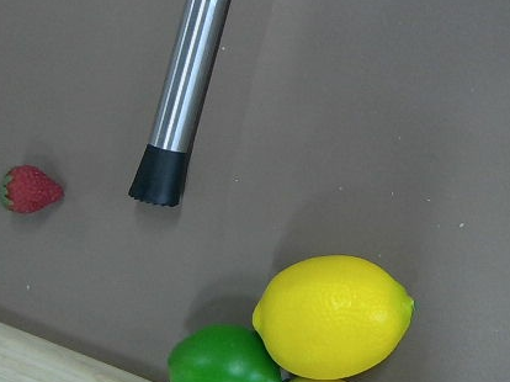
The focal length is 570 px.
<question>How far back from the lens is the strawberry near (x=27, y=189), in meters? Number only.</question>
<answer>0.372</answer>
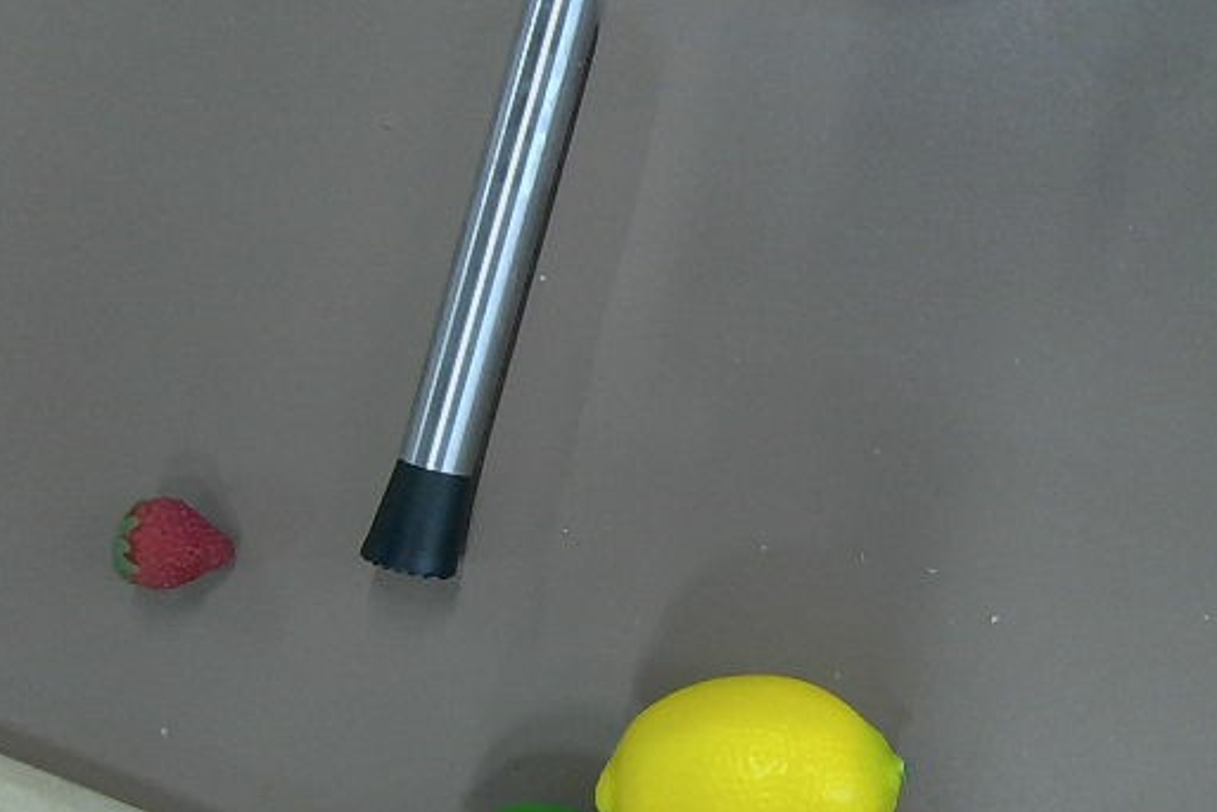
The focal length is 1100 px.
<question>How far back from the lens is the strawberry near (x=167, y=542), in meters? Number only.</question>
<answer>0.376</answer>
